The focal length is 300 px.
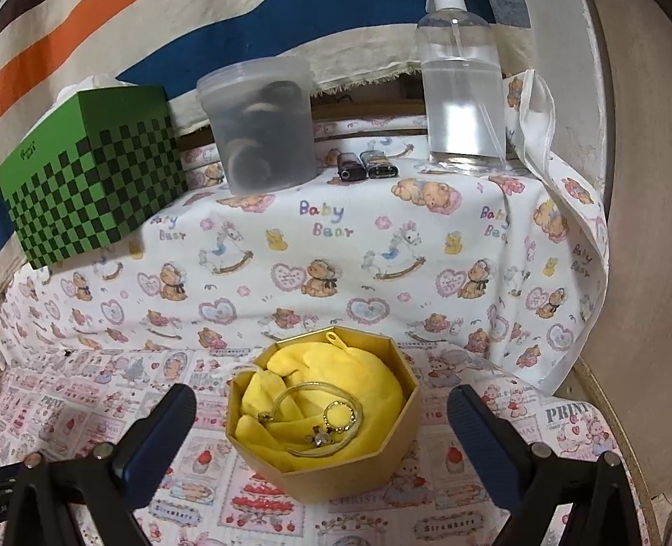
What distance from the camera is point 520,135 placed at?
195 millimetres

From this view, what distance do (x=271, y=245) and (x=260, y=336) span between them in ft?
0.310

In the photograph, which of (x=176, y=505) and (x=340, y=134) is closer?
(x=176, y=505)

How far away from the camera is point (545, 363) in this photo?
26.5 centimetres

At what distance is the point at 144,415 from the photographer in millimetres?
204

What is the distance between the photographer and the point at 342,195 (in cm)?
20.2

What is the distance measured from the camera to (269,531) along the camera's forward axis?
0.398 ft

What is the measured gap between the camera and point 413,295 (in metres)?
0.230

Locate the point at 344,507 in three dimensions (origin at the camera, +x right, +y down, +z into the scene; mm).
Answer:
(6, 136, 134)

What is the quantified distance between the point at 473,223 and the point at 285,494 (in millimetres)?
227

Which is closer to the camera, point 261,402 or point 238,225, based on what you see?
point 261,402

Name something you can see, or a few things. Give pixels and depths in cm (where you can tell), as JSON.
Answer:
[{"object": "gold box", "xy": [325, 478], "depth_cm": 12.4}, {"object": "bangle", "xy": [315, 405]}]

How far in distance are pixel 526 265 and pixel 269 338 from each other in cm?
23.6

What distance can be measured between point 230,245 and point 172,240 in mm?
52

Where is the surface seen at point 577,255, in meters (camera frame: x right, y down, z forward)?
(0.225, -0.022, 0.210)

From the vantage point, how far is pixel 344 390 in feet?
0.652

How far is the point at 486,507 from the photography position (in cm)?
12.1
